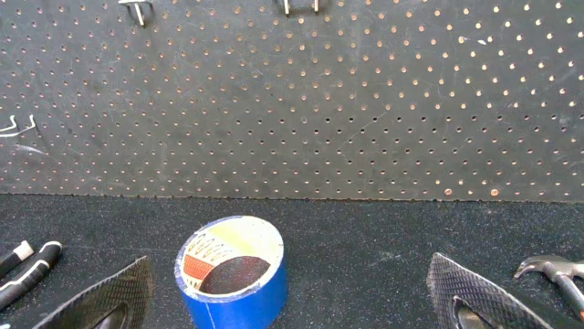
Q1. Distance the end effector must still advance to come level with the perforated pegboard @ (374,99), in cm? Reply in plain English.
A1. Around 24.5 cm forward.

Q2. Which way is the blue tape roll @ (238,236) from the gripper, left or right? Reply in plain English.
A2. It's left for the blue tape roll @ (238,236).

Q3. What lateral correction lines the TCP up with the perforated pegboard @ (374,99), in cm? Reply in plain English.
A3. Should be 8.5 cm right.

Q4. In this picture, how far from the camera is the blue tape roll @ (238,236), in cm? Reply in plain English.
A4. 27.7 cm from the camera.

